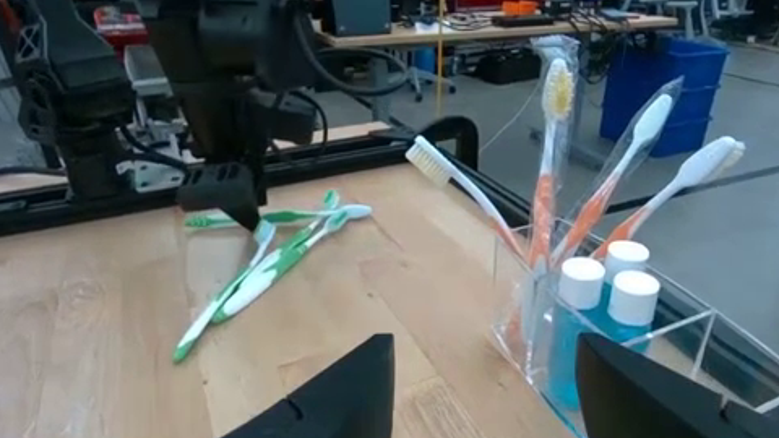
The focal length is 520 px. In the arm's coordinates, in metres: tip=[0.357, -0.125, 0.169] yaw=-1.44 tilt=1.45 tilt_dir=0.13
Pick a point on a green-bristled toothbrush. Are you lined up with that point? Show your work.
Green-bristled toothbrush: pixel (263, 278)
Going straight down, the gripper lands: below the picture
Error right in the picture ≈ -0.158 m
Error up in the picture ≈ 0.298 m
Picture right, in the arm's axes = (cos(yaw), sin(yaw)) = (cos(-1.44), sin(-1.44)) = (0.130, -0.991)
Picture up, in the arm's axes = (-sin(yaw), cos(yaw)) = (0.991, 0.130)
Move = error right · picture right + error up · picture up = -0.158 · (0.130, -0.991) + 0.298 · (0.991, 0.130) = (0.275, 0.195) m
New position = tip + move = (0.357, -0.125) + (0.275, 0.195) = (0.632, 0.070) m
Distance to move = √(0.275² + 0.195²) = 0.337 m
Lined up (within 0.02 m)? 0.337 ≥ 0.02, so no
